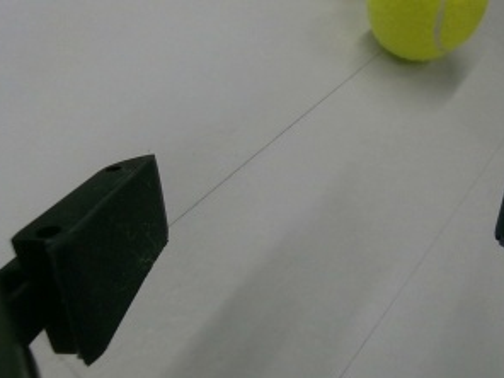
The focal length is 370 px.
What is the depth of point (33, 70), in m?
0.192
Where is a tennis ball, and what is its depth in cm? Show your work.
Position in the image: (421, 28)
Endpoints: (373, 30), (472, 30)
Apparent span = 472 - 373 = 99 px
True span: about 5.3 cm
Distance = focal length * true span / apparent span = 370 * 5.3 / 99 = 19.8 cm
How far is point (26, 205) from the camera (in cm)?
15.5
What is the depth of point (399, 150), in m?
0.195
